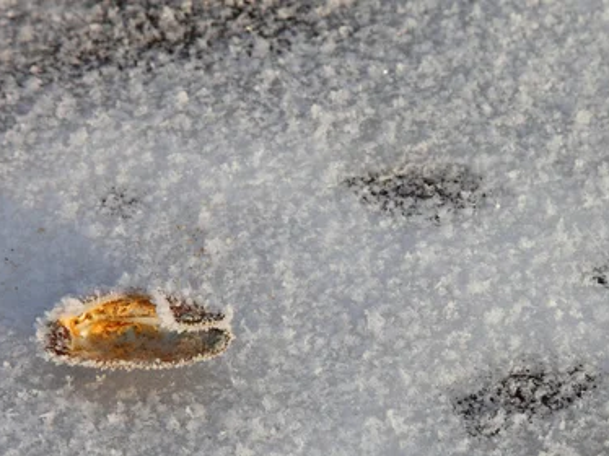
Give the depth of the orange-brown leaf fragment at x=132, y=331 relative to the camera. Approximately 35.7 cm.
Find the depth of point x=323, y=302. Approximately 36.4 cm.
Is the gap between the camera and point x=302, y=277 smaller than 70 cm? Yes.
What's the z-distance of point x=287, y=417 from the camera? Approximately 35.5 cm.
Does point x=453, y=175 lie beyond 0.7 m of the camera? No.
